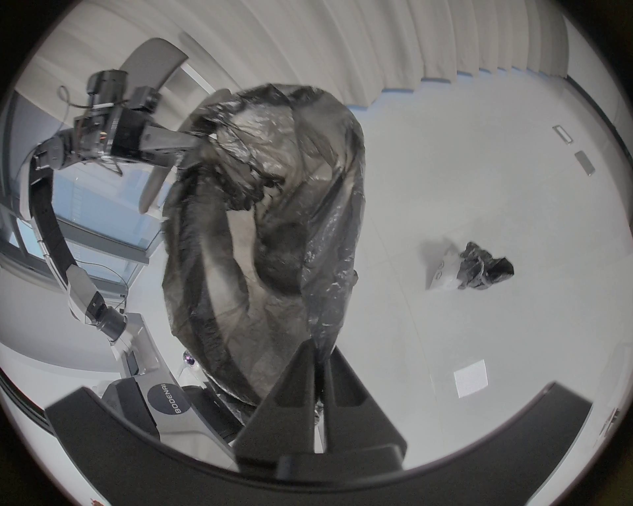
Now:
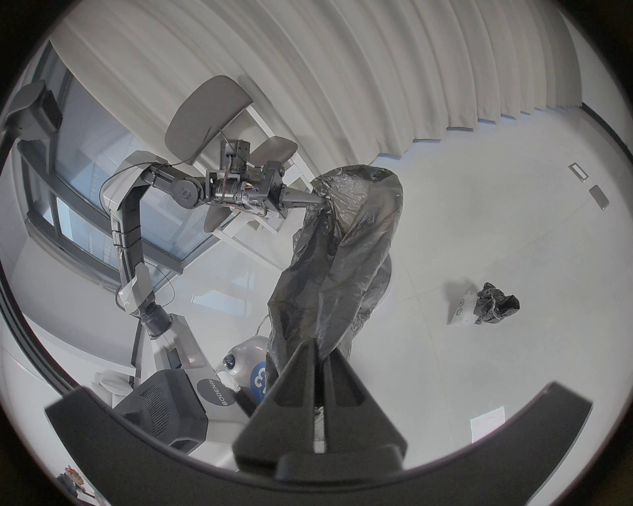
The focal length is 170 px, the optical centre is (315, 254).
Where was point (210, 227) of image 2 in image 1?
[144, 207]
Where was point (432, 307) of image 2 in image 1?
[408, 271]
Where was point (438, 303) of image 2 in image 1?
[415, 267]
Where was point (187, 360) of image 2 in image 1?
[143, 364]
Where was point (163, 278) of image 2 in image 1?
[133, 272]
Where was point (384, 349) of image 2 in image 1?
[357, 321]
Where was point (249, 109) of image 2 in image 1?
[185, 66]
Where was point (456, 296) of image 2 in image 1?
[434, 257]
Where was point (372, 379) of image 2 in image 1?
[347, 355]
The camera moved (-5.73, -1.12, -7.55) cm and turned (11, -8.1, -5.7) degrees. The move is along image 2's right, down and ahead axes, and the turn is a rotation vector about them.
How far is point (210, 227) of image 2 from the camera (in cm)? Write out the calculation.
In image 1: (144, 207)
Lens distortion: too large to triangulate
Depth ~ 45.6 cm
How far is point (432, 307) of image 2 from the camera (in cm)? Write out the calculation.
In image 1: (408, 271)
Lens distortion: too large to triangulate
Depth ~ 43.9 cm
